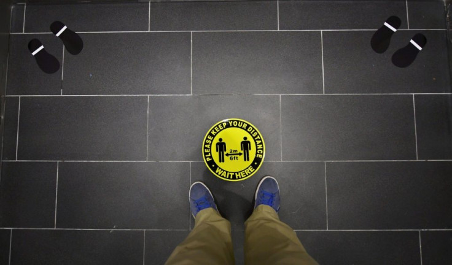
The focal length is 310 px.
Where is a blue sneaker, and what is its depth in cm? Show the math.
Position in the image: (200, 198)
Opposite edges: (197, 181), (202, 209)
Apparent span = √((202 − 197)² + (209 − 181)²) = 28 px
Real span ≈ 12.4 cm
Distance = focal length × real span / apparent span = 310 × 12.4 / 28 = 137.3 cm
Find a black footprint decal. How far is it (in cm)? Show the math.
Position in the image: (385, 34)
Opposite edges: (374, 51), (396, 16)
Apparent span = √((396 − 374)² + (51 − 16)²) = 41 px
Real span ≈ 19.1 cm
Distance = focal length × real span / apparent span = 310 × 19.1 / 41 = 144.4 cm
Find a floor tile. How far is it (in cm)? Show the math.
Position in the image: (347, 127)
Opposite edges: (282, 127), (414, 128)
Apparent span = √((414 − 282)² + (128 − 127)²) = 132 px
Real span ≈ 60.4 cm
Distance = focal length × real span / apparent span = 310 × 60.4 / 132 = 141.8 cm
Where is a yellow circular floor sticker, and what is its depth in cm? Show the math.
Position in the image: (233, 149)
Opposite edges: (209, 130), (258, 169)
Apparent span = √((258 − 209)² + (169 − 130)²) = 63 px
Real span ≈ 28.6 cm
Distance = focal length × real span / apparent span = 310 × 28.6 / 63 = 140.7 cm
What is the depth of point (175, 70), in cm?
147.4
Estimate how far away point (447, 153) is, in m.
1.438
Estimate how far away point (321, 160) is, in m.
1.435
